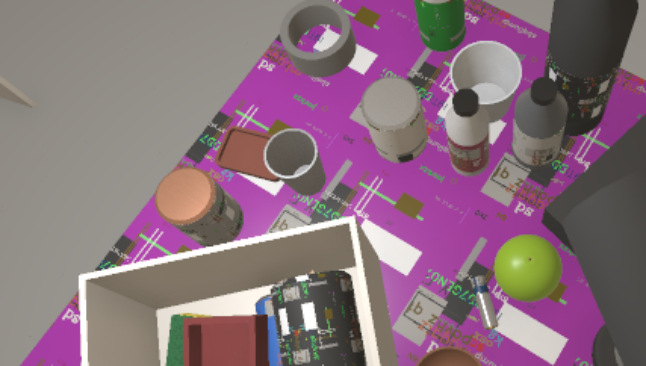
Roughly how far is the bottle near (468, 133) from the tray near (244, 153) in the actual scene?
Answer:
33.7 centimeters
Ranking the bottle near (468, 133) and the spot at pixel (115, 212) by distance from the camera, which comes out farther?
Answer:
The spot at pixel (115, 212)
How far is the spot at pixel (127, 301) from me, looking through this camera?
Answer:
87.5 centimeters
